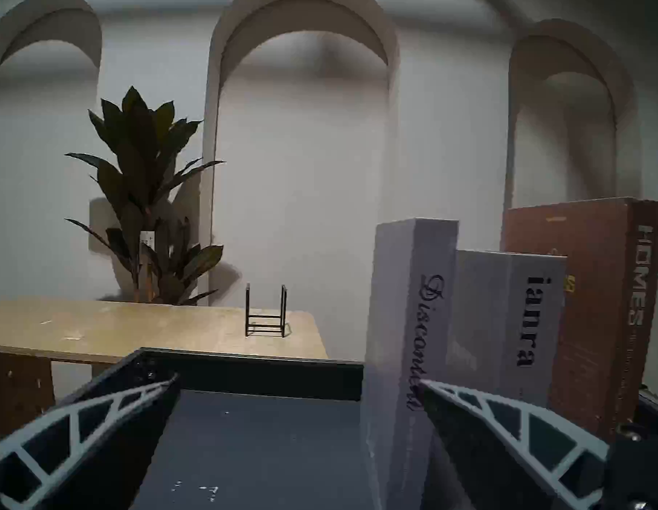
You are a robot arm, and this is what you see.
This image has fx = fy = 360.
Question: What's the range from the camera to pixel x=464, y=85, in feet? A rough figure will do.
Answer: About 5 ft.

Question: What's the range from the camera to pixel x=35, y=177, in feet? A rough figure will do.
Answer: About 5 ft.

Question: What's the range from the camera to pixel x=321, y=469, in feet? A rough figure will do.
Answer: About 1 ft.

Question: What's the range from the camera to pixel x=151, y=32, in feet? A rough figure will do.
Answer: About 5 ft.

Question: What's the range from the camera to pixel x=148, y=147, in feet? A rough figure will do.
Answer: About 4 ft.

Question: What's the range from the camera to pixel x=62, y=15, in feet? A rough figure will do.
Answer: About 5 ft.

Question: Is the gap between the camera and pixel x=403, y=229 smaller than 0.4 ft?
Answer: No.

